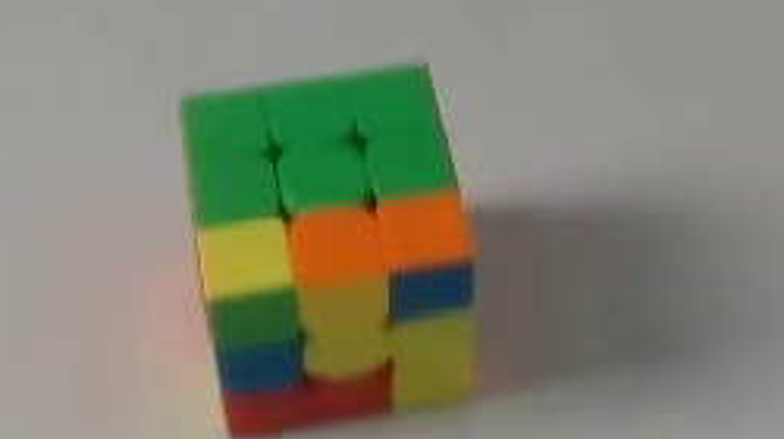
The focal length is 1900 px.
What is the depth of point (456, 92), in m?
0.489
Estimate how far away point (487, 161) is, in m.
0.475
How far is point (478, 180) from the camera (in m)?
0.471
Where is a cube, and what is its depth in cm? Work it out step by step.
Position in the image: (333, 243)
Edges: (311, 78), (358, 416)
Apparent span = √((358 - 311)² + (416 - 78)²) = 341 px
True span ≈ 7.5 cm
Distance = focal length · true span / apparent span = 1900 · 7.5 / 341 = 41.8 cm
